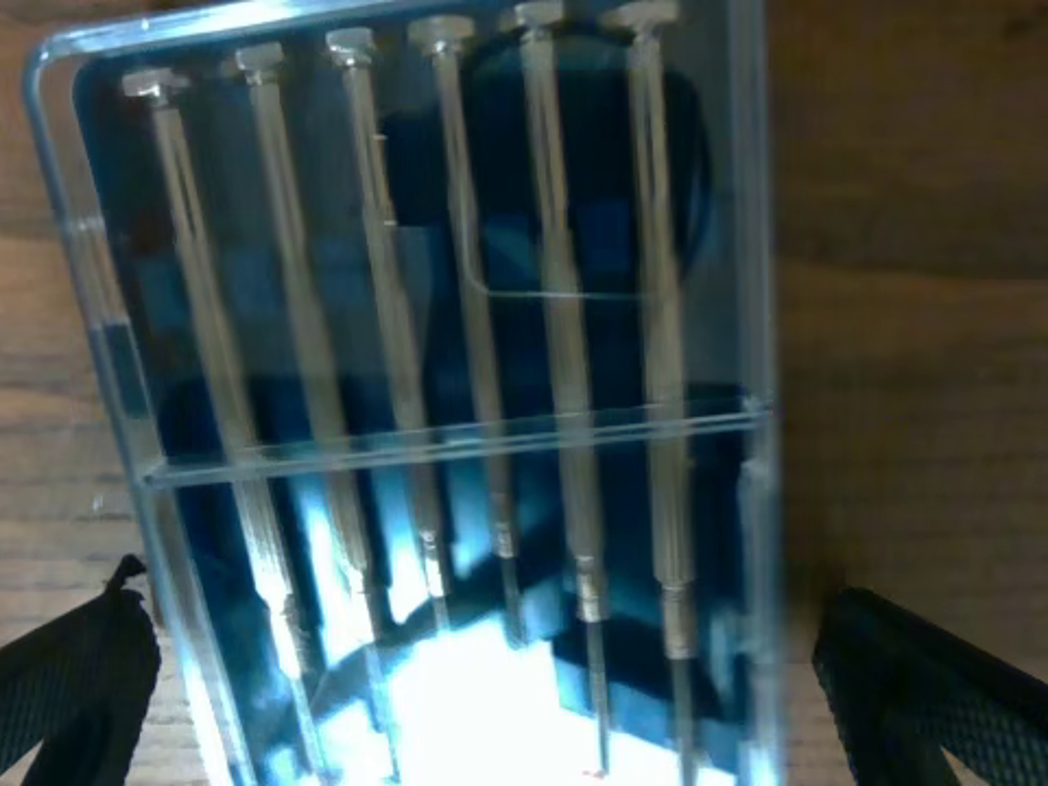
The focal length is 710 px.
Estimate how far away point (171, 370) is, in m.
0.090
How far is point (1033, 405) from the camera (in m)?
0.087
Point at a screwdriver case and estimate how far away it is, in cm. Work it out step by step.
Position in the image: (472, 706)
Edge pixels: (103, 397), (776, 388)
Span in pixels = sqrt((776 - 103)^2 + (397 - 388)^2) = 673 px
Physical span ≈ 8.8 cm
Depth = focal length * physical span / span in pixels = 710 * 8.8 / 673 = 9.3 cm
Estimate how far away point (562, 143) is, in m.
0.081
